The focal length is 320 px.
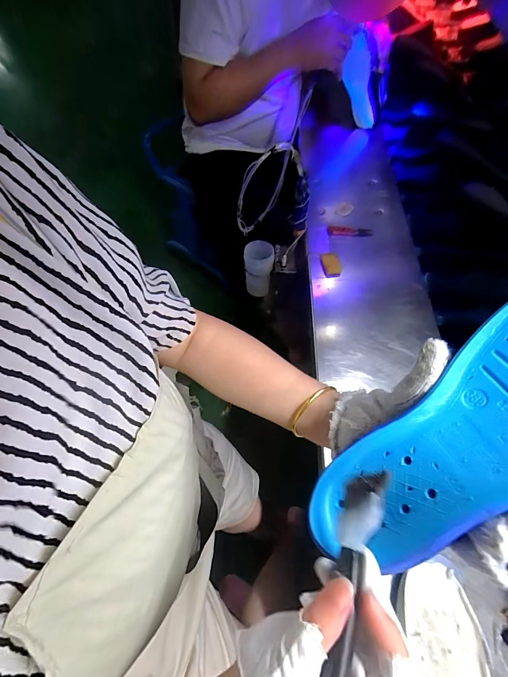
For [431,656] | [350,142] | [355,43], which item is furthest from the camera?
[350,142]

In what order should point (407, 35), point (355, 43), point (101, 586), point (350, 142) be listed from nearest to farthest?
point (101, 586) < point (355, 43) < point (350, 142) < point (407, 35)

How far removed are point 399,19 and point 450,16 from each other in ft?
1.22

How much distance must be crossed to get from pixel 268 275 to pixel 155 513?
0.61 metres

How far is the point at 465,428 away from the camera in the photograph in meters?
0.21

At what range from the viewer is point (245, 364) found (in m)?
0.33

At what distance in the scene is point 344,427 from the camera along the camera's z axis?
11.00 inches

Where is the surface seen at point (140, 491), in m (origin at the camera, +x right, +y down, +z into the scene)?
(-0.080, 0.108, 0.226)

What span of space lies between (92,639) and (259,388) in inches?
8.29

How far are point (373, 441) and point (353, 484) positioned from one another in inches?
1.37

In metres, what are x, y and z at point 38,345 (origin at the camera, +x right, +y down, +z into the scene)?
(-0.119, 0.004, 0.178)

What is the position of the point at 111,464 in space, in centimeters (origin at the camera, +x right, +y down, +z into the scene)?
(-9.5, 8.4, 21.3)

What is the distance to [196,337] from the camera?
13.21 inches

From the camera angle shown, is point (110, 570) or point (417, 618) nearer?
point (110, 570)

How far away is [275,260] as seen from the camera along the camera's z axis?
0.77m

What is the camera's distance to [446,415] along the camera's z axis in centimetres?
22.1

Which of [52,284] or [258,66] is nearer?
[52,284]

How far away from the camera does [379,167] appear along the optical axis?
2.865 feet

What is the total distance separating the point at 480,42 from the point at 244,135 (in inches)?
40.12

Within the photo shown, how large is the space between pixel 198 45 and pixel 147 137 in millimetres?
378

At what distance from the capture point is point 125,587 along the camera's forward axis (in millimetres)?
216

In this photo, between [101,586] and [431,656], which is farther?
[431,656]

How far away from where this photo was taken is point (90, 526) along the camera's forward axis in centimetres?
19.5
